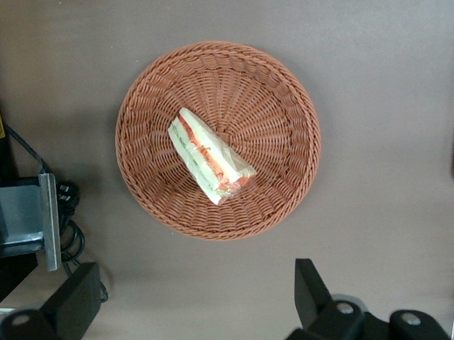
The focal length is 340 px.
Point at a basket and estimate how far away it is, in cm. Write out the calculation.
Position in the image: (269, 100)
Endpoints: (115, 141), (319, 141)
Apparent size = 319 - 115 = 204 px
Physical size ≈ 29.5 cm
Depth = focal length × physical size / apparent size = 340 × 29.5 / 204 = 49.2 cm
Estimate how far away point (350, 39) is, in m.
0.505
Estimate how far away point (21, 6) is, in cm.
49.9
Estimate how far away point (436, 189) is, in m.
0.554
